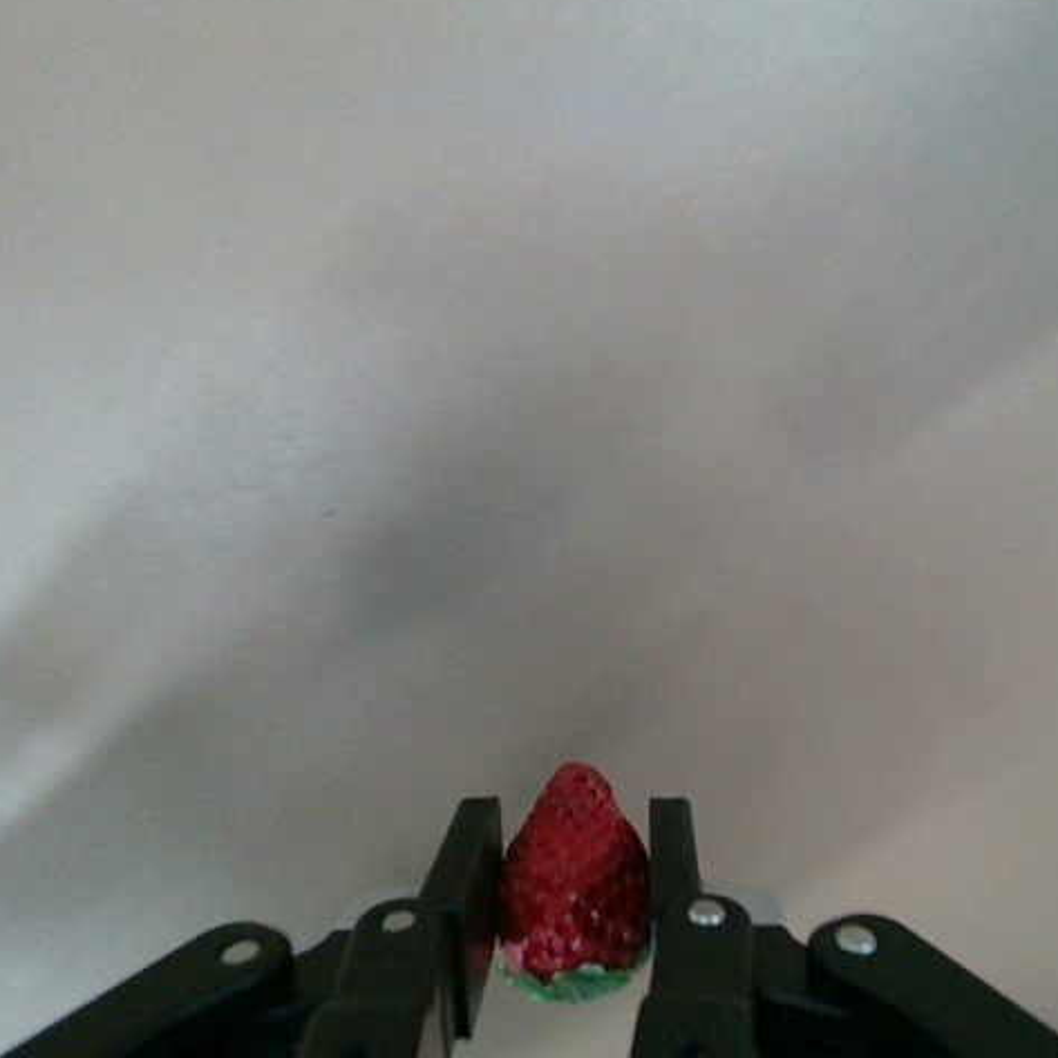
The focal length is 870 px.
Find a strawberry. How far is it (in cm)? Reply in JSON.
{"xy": [573, 868], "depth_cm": 13.9}
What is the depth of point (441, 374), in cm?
26.3
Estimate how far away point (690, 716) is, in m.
0.311
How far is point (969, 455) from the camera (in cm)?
26.8
